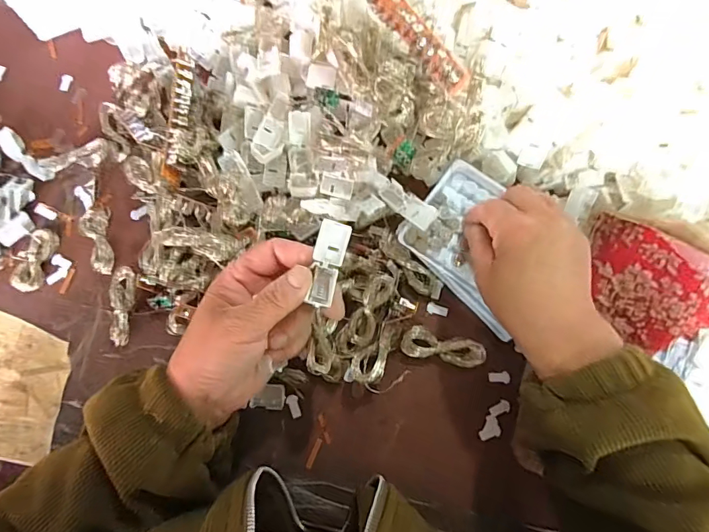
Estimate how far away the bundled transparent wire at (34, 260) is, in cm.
36.5
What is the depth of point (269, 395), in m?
0.336
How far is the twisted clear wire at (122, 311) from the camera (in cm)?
35.1
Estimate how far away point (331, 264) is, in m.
0.278
